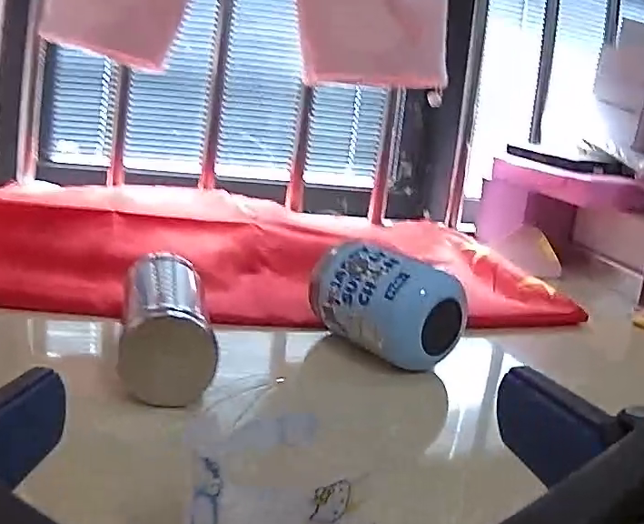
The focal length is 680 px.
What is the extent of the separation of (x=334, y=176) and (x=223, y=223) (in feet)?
1.162

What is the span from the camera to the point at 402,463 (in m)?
0.388

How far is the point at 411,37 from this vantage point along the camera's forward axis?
865 millimetres

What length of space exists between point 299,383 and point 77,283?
9.54 inches

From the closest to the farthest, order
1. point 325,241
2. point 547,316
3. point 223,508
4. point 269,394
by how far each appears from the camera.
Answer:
point 223,508
point 269,394
point 547,316
point 325,241

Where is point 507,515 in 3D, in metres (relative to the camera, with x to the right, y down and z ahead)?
(0.101, 0.139, 0.344)

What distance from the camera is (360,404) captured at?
46.0 cm

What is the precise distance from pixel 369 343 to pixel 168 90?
0.586 metres

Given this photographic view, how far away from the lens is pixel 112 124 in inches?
35.53

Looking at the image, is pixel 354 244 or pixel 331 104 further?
pixel 331 104

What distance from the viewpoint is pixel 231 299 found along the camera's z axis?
61.2 centimetres

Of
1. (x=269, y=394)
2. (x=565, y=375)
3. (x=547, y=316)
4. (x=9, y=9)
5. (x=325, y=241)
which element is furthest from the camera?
(x=9, y=9)

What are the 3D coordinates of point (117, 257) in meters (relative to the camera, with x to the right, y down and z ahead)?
(-0.198, -0.002, 0.642)

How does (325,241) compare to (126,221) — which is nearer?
(126,221)

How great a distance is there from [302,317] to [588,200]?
19.25 inches

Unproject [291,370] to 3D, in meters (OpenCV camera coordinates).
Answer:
(-0.022, 0.081, 0.501)

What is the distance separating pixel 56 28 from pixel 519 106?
2.469ft

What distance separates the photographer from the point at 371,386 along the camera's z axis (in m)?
0.492

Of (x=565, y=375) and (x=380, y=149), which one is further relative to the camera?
(x=380, y=149)

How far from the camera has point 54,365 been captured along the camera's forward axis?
17.69 inches

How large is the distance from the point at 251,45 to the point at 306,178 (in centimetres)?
22.0

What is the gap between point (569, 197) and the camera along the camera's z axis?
0.892 meters

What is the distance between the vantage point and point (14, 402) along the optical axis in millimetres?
115
